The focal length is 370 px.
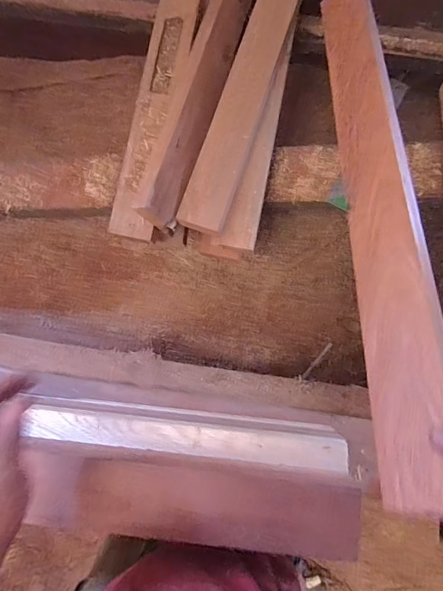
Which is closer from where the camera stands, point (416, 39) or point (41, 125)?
point (416, 39)

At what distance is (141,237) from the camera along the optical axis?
2.122ft

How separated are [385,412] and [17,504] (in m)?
0.337

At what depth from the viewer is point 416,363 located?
0.345m

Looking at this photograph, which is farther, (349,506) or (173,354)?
(173,354)

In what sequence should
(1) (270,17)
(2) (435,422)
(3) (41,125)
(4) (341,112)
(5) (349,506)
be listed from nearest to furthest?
(2) (435,422) < (5) (349,506) < (4) (341,112) < (1) (270,17) < (3) (41,125)

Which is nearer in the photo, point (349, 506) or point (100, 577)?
point (349, 506)

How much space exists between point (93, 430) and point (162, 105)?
0.551 m

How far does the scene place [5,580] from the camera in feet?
4.342

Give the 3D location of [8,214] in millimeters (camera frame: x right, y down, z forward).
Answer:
(-453, -177, 834)

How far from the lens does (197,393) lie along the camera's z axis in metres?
0.735

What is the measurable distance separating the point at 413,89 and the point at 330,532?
87.0cm

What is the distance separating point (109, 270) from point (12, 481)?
2.504 feet

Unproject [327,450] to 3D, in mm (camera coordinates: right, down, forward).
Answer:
(139, 202, 491)

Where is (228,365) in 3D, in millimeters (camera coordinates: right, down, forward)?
(21, 172, 943)

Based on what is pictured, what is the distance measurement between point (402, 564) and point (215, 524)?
46.86 inches

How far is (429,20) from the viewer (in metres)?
0.887

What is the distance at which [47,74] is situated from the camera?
4.561ft

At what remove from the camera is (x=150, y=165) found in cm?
61.6

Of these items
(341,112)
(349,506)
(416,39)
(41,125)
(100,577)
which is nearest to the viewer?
(349,506)

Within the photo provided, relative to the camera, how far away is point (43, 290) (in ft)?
3.605

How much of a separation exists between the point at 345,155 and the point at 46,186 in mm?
622

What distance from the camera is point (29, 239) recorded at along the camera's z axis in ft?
3.644
